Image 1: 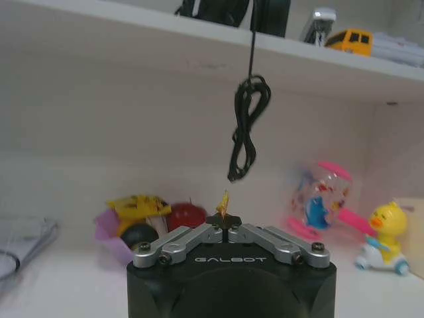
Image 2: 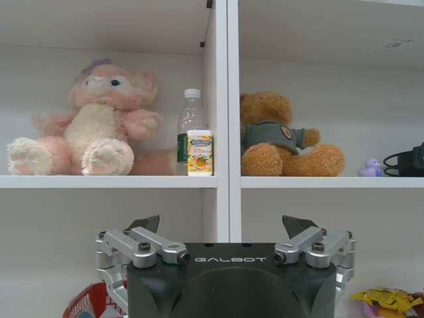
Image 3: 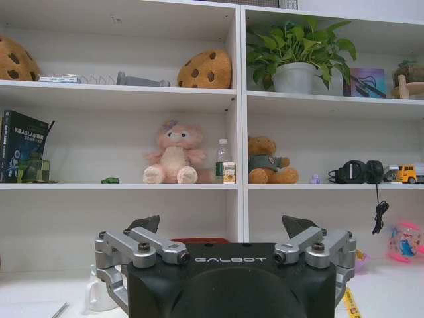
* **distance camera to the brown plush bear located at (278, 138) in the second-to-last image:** 53.9 centimeters.
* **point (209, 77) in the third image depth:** 102.8 centimeters.
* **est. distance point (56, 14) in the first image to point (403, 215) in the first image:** 58.6 centimeters.
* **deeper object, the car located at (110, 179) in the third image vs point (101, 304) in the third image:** The car located at (110, 179) in the third image.
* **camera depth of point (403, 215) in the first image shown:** 44.6 centimeters.
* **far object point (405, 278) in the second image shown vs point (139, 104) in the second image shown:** Point (405, 278) in the second image shown.
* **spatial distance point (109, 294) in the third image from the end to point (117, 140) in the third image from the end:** 28.6 centimeters.
